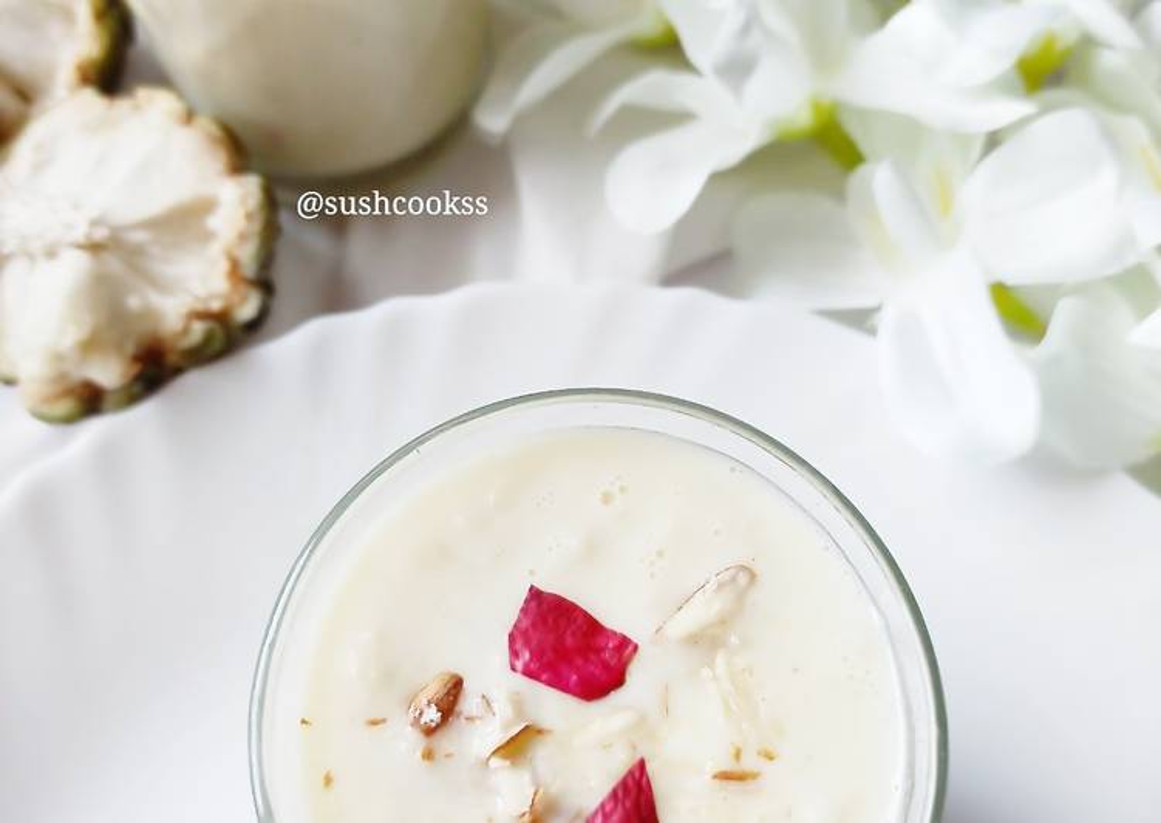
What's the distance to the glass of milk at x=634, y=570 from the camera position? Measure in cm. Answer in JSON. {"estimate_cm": 27.0}
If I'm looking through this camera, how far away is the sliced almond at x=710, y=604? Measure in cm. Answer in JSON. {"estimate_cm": 26.5}
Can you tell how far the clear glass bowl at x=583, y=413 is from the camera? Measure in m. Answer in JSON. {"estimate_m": 0.285}
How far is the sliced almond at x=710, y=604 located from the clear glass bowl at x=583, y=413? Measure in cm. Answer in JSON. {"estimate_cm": 3.3}
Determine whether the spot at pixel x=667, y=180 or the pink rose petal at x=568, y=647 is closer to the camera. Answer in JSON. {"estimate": "pink rose petal at x=568, y=647"}
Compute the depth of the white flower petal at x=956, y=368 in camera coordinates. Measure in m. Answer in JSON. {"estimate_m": 0.300}
